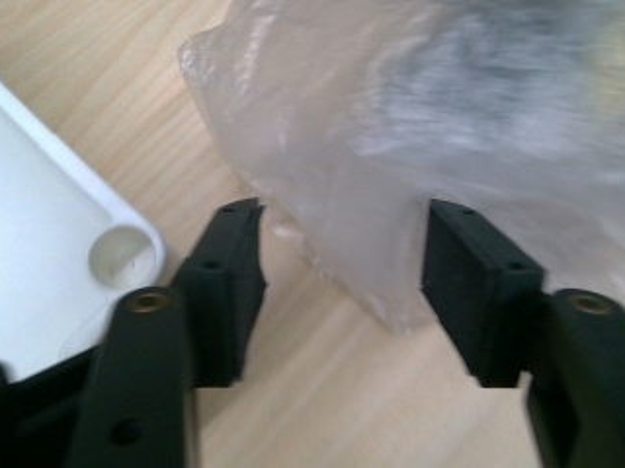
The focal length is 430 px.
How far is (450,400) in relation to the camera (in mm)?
171

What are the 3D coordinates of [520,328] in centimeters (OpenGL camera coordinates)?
(3.9, -1.8, -7.8)

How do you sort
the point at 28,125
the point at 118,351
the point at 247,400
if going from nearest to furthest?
the point at 118,351, the point at 247,400, the point at 28,125

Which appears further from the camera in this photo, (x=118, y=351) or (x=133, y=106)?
(x=133, y=106)

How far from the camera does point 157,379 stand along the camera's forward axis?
0.187ft

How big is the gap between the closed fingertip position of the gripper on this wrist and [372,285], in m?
0.07

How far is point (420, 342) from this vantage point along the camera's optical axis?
176 mm

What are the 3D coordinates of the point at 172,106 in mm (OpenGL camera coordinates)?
(-65, 60, -198)

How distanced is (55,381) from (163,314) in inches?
0.74

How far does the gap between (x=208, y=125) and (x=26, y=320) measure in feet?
0.36

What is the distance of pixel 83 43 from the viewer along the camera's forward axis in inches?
8.07

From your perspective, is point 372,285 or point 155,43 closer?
point 372,285

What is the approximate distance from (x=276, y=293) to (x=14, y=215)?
0.12m

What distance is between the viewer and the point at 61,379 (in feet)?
0.22

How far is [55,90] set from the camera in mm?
198

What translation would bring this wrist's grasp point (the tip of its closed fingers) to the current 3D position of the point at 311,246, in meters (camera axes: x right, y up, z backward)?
(-0.011, -0.003, -0.066)

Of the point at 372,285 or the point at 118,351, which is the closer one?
the point at 118,351

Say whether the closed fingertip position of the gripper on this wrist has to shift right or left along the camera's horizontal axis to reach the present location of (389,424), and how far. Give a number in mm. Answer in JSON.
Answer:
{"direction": "right", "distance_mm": 20}

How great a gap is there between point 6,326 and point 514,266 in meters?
0.19

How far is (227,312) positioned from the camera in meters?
0.08

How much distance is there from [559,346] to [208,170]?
0.16 m

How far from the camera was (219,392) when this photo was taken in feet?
0.55

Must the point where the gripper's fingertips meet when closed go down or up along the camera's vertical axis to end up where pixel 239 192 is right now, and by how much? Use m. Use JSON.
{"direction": "up", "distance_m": 0.021}

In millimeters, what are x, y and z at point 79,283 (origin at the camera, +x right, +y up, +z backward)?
(-97, -21, -176)

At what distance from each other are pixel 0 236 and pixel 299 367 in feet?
0.45

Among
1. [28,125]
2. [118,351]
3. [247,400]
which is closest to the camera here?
[118,351]

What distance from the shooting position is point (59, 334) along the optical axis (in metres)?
0.17
